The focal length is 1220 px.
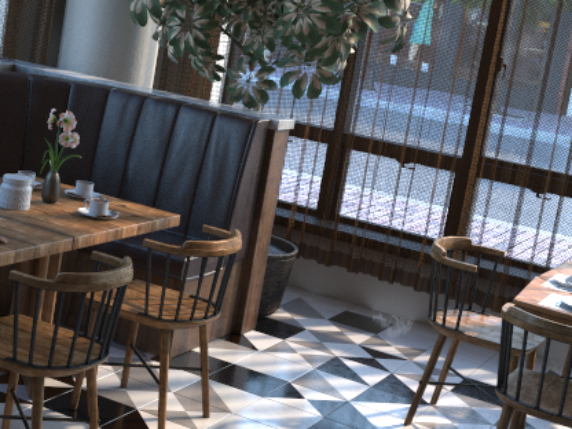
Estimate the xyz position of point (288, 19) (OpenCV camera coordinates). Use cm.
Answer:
(1, -97, 607)

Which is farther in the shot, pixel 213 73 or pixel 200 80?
pixel 200 80

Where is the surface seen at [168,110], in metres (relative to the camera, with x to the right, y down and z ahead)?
(-0.61, -0.54, 6.27)

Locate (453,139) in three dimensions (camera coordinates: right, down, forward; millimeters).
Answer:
(939, -427, 6979)

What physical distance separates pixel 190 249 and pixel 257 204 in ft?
5.45

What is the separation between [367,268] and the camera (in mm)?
7336

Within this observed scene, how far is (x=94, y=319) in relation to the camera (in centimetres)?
491

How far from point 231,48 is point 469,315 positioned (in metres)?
2.57

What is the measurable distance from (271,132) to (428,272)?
1581 millimetres

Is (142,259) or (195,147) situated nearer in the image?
(142,259)

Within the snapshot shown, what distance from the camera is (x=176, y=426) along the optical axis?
5019mm

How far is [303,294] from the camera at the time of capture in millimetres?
7504

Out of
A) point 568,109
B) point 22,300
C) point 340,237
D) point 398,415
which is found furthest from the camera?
point 340,237

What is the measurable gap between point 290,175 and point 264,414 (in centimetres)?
240

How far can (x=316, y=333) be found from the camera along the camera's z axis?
22.1 ft

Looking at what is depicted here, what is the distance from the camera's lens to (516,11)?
6733 millimetres

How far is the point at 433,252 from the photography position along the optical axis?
17.9 feet

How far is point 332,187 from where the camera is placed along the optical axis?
7294 millimetres

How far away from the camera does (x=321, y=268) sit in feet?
24.8

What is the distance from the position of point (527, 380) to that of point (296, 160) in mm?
2877

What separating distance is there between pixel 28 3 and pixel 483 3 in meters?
2.61

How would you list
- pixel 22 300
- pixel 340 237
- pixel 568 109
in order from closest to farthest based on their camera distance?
pixel 22 300 < pixel 568 109 < pixel 340 237

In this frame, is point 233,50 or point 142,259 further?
point 233,50
